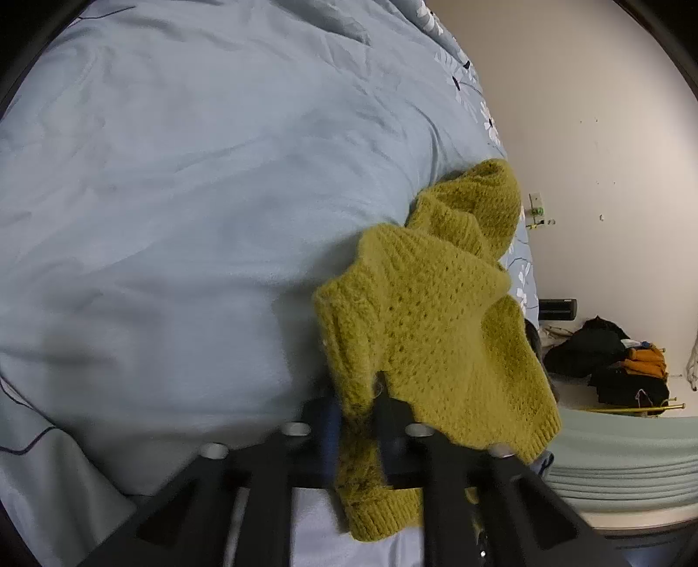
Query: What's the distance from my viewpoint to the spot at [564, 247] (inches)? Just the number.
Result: 56.6
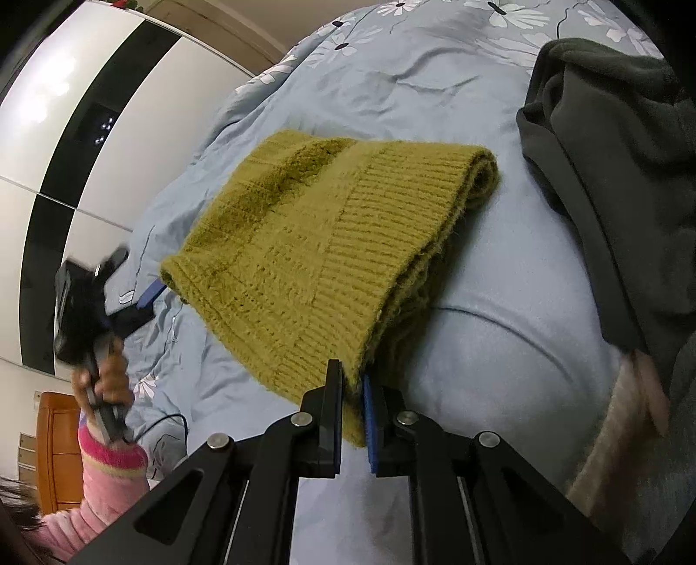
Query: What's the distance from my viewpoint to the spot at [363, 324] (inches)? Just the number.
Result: 4.4
